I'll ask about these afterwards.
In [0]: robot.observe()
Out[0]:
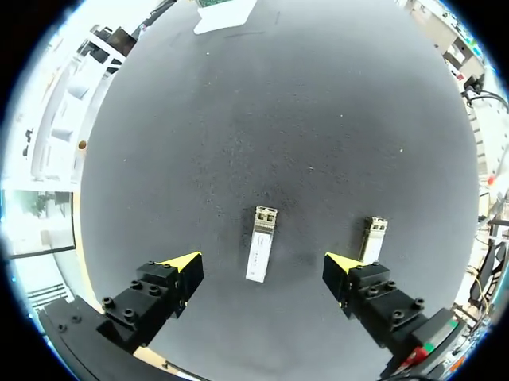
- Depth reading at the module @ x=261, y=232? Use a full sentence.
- From the viewpoint of this photo, the module @ x=261, y=232 is 11.6 centimeters away.
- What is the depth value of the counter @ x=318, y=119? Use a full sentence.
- The depth of the counter @ x=318, y=119 is 12.0 centimeters.
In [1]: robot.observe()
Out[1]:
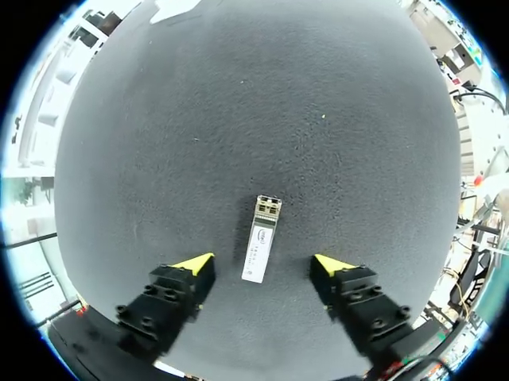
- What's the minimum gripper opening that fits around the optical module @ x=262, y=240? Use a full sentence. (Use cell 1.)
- Width-wise, the optical module @ x=262, y=240 comes in at 1.3 centimeters.
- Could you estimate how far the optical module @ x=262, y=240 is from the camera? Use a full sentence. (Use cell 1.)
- The optical module @ x=262, y=240 lies at roughly 9.4 centimeters from the camera.
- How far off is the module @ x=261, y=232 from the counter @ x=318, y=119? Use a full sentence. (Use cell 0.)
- The segment joining the counter @ x=318, y=119 and the module @ x=261, y=232 has a length of 9.9 centimeters.
